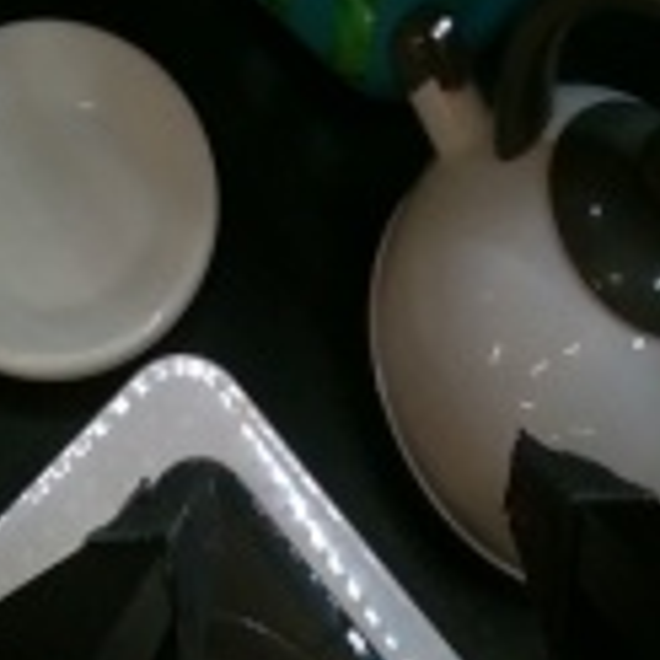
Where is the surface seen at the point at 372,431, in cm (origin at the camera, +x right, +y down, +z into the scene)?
(1.3, 2.4, 26.6)

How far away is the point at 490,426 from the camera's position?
22.8 cm

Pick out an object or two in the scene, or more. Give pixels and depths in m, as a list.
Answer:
- white dish (50,179): 0.272 m
- white kettle (625,270): 0.216 m

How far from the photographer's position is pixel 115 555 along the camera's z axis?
10.8 cm

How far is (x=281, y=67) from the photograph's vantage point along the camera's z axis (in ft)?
1.036

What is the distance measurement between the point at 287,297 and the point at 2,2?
5.11 inches

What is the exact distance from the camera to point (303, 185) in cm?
29.7

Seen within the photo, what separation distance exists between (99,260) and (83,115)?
0.139 feet

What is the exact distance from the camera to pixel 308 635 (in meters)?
0.202

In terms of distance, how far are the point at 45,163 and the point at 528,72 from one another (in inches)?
6.01

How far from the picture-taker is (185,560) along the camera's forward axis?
0.124 m

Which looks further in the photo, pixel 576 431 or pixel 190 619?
pixel 576 431

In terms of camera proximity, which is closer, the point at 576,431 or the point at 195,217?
the point at 576,431

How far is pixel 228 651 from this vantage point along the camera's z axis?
198 millimetres

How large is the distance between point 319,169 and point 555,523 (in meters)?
0.191

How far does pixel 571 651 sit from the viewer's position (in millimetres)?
123

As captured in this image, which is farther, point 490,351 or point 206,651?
point 490,351

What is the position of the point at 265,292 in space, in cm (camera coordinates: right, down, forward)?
(-2.1, -0.9, 27.7)
